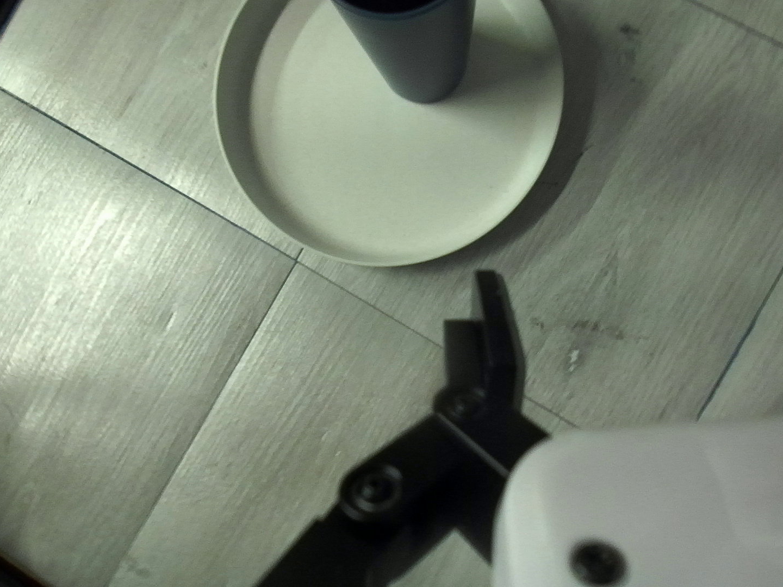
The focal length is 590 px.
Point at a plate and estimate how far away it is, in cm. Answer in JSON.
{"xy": [384, 176], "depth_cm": 43.4}
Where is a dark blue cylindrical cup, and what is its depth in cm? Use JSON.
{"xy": [409, 31], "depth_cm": 30.2}
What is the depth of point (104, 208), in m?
0.455
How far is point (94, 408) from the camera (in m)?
0.447
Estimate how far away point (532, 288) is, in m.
0.422
